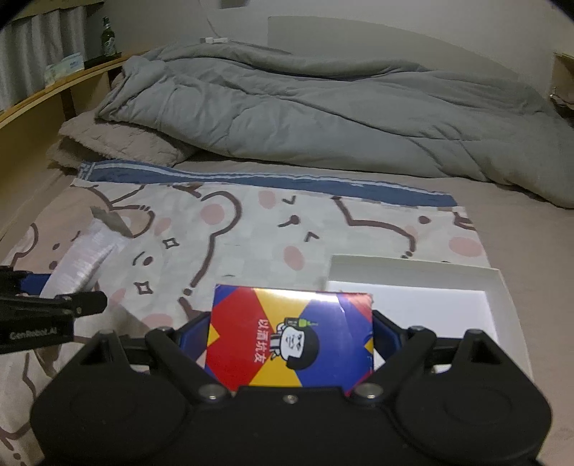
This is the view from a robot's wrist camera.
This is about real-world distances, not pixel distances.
What's the as-the-crow-flies distance from the point at <160, 209> to the point at <506, 184>? Around 93.5 cm
What's the z-distance of the point at <512, 219> from the camera? Around 50.5 cm
Does the point at <151, 128> lie beyond 100 cm of the camera? No
Between the point at <170, 119> and the point at <151, 128>, what's the distance? Around 6.8 cm
